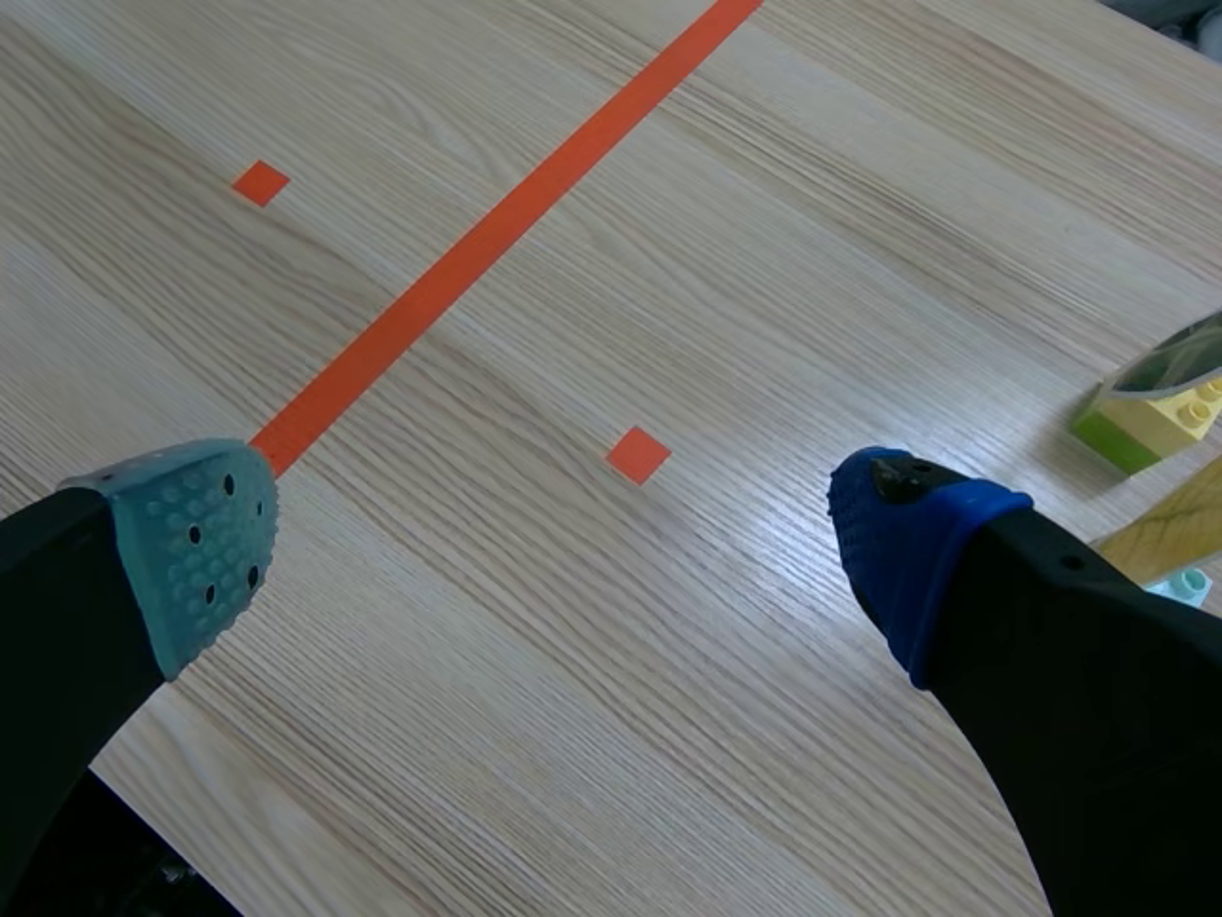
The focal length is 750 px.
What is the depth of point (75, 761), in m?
0.08
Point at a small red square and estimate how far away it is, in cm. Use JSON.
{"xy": [640, 457], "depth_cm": 31.7}
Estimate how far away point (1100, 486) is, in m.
0.33
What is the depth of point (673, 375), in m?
0.33
